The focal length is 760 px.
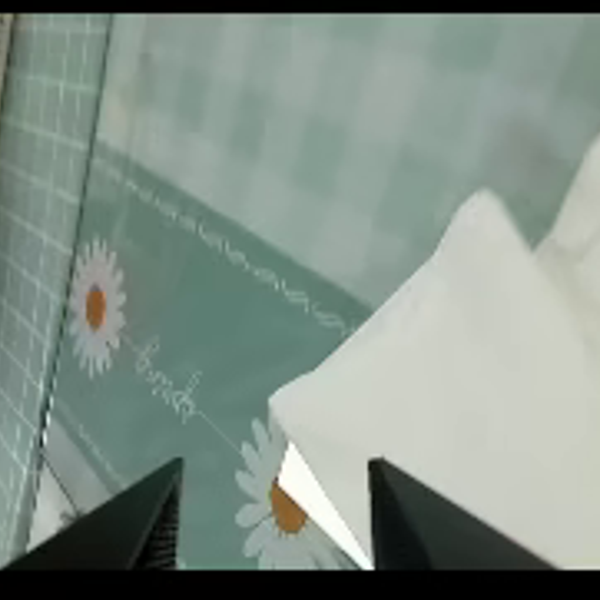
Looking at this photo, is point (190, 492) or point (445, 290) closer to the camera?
point (445, 290)

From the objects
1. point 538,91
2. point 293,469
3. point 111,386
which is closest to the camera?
point 538,91

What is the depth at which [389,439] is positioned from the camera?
39.0cm

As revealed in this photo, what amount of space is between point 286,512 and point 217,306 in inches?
5.93

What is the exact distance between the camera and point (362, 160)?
41.3cm

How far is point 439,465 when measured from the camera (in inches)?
14.35

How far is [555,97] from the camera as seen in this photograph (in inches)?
12.65

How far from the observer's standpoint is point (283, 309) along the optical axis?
0.468 metres

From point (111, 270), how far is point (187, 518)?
0.232m

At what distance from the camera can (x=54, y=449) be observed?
774 mm

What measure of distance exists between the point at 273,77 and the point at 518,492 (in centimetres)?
28.4

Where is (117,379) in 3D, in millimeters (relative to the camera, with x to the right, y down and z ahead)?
(-159, 69, 653)

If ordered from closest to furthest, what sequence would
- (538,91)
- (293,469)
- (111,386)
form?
(538,91)
(293,469)
(111,386)

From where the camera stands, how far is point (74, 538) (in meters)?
0.138

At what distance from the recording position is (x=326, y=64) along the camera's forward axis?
0.433m

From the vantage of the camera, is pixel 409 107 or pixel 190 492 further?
pixel 190 492

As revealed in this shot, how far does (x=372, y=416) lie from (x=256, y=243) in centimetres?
14.9

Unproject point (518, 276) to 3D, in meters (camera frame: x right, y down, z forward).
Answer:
(0.095, -0.010, 0.335)

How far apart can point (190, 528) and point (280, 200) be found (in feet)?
0.834

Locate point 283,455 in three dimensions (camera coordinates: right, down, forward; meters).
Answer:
(-0.010, 0.097, 0.466)

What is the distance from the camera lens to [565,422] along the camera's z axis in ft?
1.037

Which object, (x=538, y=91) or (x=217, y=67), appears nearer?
(x=538, y=91)

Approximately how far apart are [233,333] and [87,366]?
251 millimetres
